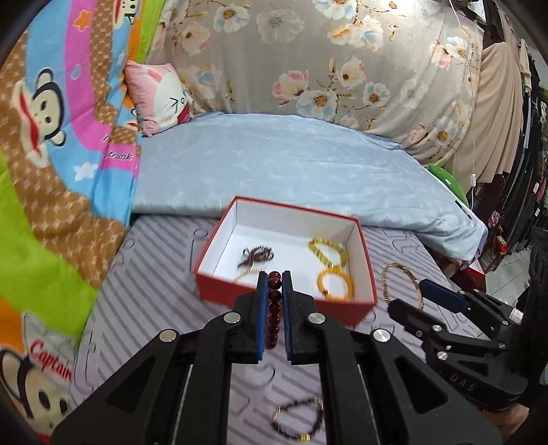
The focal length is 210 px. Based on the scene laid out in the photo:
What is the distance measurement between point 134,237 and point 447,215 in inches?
33.86

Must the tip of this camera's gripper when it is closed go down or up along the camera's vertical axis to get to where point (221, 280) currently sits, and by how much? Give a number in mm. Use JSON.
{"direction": "down", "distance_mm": 32}

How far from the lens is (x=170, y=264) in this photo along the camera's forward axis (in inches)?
12.03

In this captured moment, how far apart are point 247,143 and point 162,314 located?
601 millimetres

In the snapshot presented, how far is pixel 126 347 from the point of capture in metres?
0.183

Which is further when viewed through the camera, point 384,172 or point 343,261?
point 384,172

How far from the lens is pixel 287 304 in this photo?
0.087 meters

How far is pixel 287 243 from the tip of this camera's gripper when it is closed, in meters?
0.256

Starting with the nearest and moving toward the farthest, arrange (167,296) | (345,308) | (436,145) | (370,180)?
(345,308), (167,296), (370,180), (436,145)

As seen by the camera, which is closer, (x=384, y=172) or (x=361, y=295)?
(x=361, y=295)

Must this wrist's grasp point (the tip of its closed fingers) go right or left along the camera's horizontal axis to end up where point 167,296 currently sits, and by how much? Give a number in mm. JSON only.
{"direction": "left", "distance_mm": 152}

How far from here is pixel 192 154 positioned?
0.565m

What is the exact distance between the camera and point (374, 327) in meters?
0.260

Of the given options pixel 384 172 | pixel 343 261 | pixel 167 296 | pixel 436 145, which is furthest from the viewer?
pixel 436 145

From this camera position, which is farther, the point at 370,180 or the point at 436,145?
the point at 436,145

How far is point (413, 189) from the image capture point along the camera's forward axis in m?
0.647

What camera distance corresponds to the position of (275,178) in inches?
20.01

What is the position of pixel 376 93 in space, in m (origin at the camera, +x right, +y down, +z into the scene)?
(0.563, -0.705, 0.900)

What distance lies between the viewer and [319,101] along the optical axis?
3.212ft

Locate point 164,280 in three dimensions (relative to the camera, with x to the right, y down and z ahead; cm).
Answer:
(-16.6, 8.8, 28.1)

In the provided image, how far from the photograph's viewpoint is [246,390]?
0.181 metres

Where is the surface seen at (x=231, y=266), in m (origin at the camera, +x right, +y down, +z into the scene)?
(-0.068, 0.071, 0.324)

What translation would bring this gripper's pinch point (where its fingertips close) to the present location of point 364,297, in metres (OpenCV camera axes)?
(0.126, 0.070, 0.131)

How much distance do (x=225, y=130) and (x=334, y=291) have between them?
0.741 meters

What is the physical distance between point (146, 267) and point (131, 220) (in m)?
0.150

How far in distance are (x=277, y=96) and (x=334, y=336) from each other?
1.128m

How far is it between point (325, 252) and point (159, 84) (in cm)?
86.9
